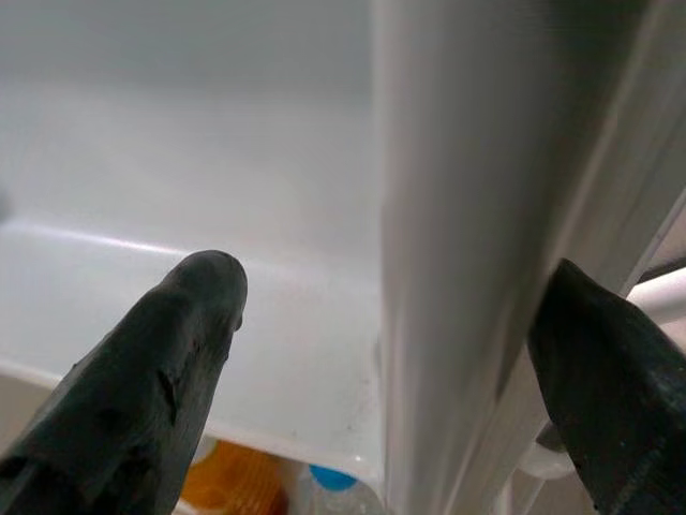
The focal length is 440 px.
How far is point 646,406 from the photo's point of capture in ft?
0.205

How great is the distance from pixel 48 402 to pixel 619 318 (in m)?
0.085

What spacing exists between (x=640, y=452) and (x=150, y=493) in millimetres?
72

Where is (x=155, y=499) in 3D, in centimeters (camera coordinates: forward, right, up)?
(6.4, -2.8, -3.7)

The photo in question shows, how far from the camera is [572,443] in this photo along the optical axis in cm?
7.0

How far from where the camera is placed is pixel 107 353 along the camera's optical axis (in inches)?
2.45

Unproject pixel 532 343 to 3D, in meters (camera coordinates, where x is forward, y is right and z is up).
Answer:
(0.077, 0.034, -0.016)

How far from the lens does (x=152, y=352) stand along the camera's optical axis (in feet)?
0.209

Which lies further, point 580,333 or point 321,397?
point 321,397

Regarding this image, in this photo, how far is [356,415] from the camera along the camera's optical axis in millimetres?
183

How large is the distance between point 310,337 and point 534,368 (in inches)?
4.74

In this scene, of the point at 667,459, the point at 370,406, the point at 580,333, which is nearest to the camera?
the point at 667,459

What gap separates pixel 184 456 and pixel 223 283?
3.3 centimetres

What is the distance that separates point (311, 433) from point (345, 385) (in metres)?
0.024

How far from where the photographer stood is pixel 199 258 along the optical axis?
0.093 m

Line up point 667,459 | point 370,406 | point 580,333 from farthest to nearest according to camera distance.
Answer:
point 370,406 → point 580,333 → point 667,459

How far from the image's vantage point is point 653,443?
0.200 feet

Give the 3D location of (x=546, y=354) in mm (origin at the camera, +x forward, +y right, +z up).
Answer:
(71, 34, -17)

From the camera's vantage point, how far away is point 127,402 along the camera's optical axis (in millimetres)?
58

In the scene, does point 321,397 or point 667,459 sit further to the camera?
point 321,397

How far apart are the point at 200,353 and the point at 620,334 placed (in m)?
0.069

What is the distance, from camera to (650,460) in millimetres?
61
